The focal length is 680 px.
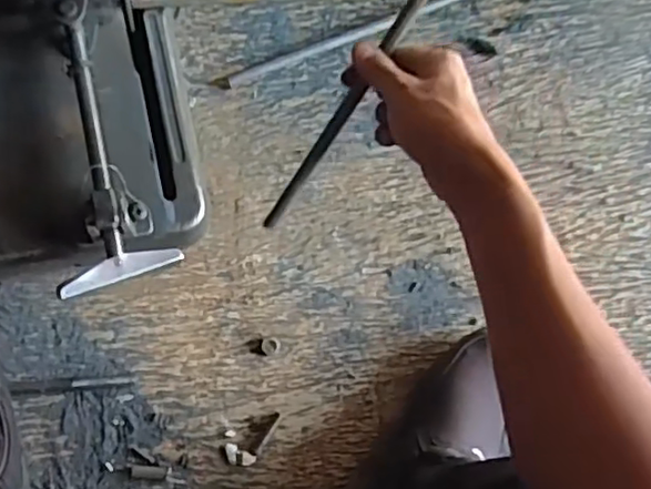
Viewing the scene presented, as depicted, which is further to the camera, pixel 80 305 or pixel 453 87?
pixel 80 305

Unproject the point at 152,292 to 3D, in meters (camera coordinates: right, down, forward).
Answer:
(-0.185, 0.051, 0.704)

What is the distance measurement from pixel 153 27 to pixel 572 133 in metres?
0.48

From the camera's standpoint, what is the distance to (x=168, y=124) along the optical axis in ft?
2.22

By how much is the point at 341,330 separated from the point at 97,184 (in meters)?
0.29

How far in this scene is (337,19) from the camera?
2.643ft

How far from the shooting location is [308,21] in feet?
2.63

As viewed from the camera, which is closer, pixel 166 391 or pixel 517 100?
pixel 166 391

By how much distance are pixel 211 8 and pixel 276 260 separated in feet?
0.97

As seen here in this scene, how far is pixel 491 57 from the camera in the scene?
0.82 m

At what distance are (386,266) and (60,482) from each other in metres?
0.41

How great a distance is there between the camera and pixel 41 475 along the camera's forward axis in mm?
646

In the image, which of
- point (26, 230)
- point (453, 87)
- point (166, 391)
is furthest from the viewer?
point (166, 391)

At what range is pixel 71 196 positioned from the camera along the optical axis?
0.63m

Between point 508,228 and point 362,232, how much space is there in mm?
356

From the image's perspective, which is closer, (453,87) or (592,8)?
(453,87)

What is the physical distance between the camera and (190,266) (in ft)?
2.36

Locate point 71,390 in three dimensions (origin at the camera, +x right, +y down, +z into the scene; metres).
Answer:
(-0.263, 0.151, 0.670)

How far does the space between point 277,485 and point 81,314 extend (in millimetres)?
271

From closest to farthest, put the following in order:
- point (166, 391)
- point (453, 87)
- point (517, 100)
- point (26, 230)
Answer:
point (453, 87)
point (26, 230)
point (166, 391)
point (517, 100)

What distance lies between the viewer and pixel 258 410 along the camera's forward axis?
69.9cm

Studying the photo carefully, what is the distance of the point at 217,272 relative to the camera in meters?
0.72

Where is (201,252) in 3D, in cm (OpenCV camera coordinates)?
(-13.6, 1.0, 72.5)
